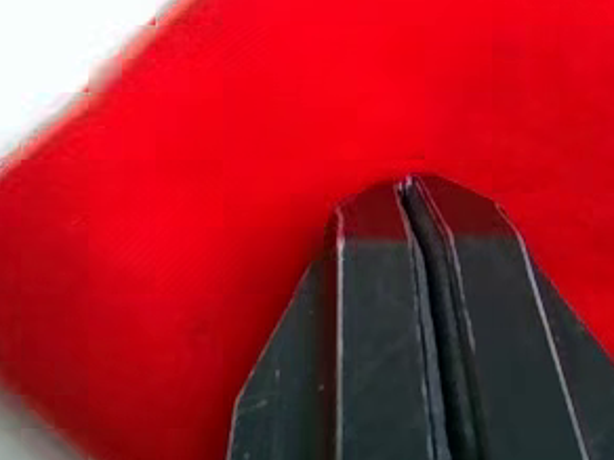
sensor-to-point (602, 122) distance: 0.102 metres
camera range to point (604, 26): 0.106 metres
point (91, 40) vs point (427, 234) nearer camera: Point (427, 234)
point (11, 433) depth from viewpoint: 0.087 metres
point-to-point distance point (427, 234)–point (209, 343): 0.025 metres
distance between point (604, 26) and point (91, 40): 0.067 metres
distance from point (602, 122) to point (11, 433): 0.076 metres
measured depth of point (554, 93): 0.103 metres
